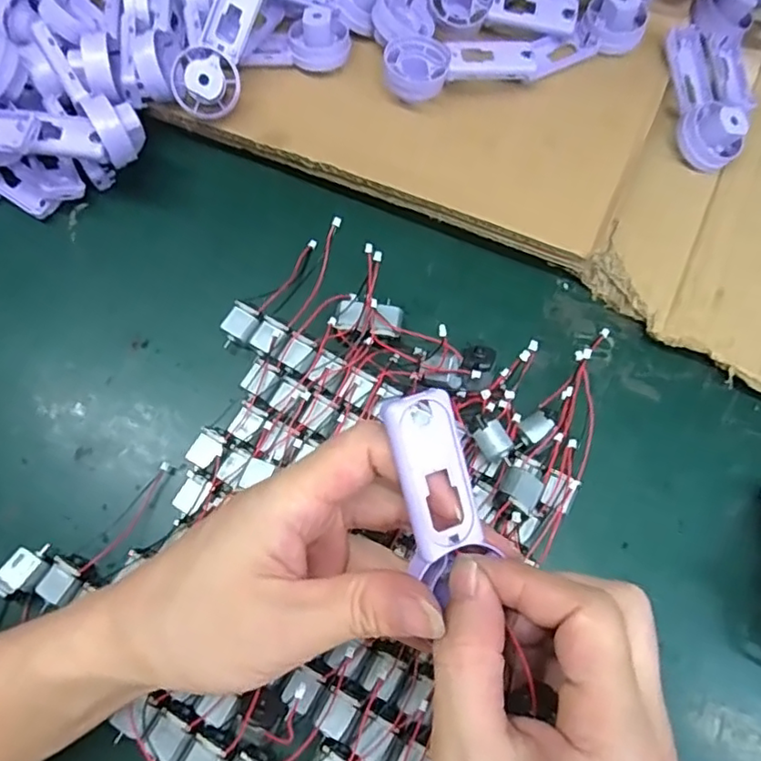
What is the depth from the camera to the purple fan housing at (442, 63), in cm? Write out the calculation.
Edge pixels: (383, 69), (536, 69)
Actual span across the line of sight ≈ 9.5 cm
Apparent span = 536 - 383 = 153 px
Focal length ≈ 600 px
Distance from the camera = focal length · actual span / apparent span = 600 · 9.5 / 153 = 37.3 cm
